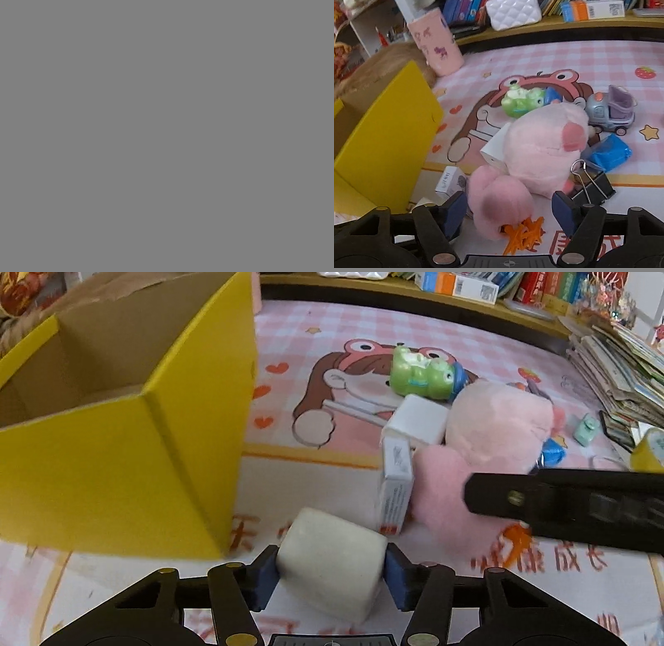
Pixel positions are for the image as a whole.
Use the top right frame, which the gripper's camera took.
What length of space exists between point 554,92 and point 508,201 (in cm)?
16.2

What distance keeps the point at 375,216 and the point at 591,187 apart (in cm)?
17.2

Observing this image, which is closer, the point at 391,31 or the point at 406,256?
the point at 406,256

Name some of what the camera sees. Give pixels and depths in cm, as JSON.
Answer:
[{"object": "grey toy truck", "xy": [611, 112], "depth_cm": 22.0}, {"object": "black binder clip", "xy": [593, 187], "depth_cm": 18.2}, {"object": "pink plush", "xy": [542, 148], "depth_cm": 17.0}, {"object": "white purse", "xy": [513, 8], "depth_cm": 46.3}]

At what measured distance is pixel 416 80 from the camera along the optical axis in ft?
1.051

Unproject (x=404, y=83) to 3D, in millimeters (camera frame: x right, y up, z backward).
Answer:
(-138, 74, -292)

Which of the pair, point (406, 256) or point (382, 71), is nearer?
point (406, 256)

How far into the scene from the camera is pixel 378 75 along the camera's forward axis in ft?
1.622

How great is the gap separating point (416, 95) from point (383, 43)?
0.475 meters

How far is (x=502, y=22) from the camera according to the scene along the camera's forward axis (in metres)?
0.492

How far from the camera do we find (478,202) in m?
0.173

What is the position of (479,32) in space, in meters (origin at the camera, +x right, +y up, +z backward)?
(-0.056, 0.281, -0.562)

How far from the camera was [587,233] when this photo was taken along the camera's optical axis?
0.067 m

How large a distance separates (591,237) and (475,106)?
0.327m

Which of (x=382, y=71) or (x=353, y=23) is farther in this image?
(x=353, y=23)

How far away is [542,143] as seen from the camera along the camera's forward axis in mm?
169

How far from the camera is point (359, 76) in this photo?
513mm

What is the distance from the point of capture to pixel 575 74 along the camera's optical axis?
1.139 ft
